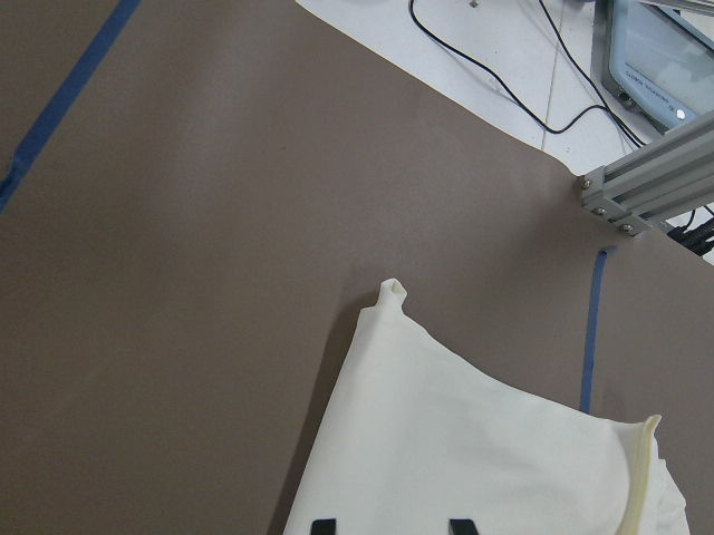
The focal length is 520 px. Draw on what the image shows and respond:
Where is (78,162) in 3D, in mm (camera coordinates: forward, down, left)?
(280, -59, 150)

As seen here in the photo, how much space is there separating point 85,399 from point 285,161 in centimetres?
18.0

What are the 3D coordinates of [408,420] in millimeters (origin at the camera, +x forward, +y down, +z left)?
(322, 93, -32)

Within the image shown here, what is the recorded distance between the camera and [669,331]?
1.503 feet

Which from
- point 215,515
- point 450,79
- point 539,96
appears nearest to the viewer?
point 215,515

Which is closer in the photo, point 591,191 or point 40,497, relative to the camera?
point 40,497

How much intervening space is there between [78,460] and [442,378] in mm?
211

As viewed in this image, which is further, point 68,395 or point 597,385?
point 597,385

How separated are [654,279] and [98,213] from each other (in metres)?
0.451

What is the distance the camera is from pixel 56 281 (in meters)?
0.259

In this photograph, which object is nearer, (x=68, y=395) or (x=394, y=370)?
(x=68, y=395)

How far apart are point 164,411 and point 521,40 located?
61.5cm

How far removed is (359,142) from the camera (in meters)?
0.366

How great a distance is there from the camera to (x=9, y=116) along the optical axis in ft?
0.889

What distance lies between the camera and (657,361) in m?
0.439

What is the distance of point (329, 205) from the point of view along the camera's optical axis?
1.120 ft

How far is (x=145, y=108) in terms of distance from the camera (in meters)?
0.305

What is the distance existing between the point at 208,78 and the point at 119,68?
0.051 meters

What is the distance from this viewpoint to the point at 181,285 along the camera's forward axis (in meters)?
0.285

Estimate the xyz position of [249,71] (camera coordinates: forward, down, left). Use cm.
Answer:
(34.3, -13.1, 7.1)

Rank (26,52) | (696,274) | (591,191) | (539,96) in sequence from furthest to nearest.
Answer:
(539,96), (696,274), (591,191), (26,52)

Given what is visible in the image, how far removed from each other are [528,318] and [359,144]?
0.588ft

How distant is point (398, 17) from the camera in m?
0.569
